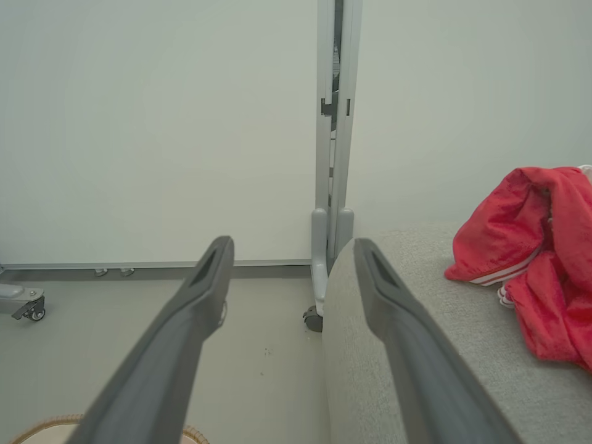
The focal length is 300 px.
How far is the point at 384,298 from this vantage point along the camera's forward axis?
8.4 centimetres

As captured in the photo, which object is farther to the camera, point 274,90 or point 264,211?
point 264,211

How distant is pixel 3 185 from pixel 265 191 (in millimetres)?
728

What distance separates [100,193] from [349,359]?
2.568 ft

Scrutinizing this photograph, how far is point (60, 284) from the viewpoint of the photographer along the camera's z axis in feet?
3.047

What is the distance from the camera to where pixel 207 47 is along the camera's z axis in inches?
25.85

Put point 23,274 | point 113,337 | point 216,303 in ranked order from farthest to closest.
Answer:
point 23,274 → point 113,337 → point 216,303

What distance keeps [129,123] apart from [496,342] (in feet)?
2.675

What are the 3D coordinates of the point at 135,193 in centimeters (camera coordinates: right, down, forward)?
(-43.3, -7.8, 79.6)

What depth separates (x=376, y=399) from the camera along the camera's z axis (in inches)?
10.86

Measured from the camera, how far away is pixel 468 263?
32.9 cm

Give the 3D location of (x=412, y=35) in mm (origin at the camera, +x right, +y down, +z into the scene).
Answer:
(244, -388, 652)

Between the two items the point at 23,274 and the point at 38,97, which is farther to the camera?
the point at 23,274

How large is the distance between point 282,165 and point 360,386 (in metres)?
0.576

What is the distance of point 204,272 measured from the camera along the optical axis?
9.4 cm

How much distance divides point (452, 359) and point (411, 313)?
0.59 inches

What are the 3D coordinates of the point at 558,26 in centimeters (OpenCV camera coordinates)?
(55.2, -41.1, 64.4)

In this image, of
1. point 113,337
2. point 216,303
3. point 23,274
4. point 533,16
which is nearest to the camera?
point 216,303

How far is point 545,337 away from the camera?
9.14 inches

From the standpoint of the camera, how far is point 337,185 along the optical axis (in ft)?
2.610

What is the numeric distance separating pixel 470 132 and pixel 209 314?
2.714 feet

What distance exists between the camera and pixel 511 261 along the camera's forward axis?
0.293 m

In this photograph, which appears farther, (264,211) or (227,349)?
(264,211)
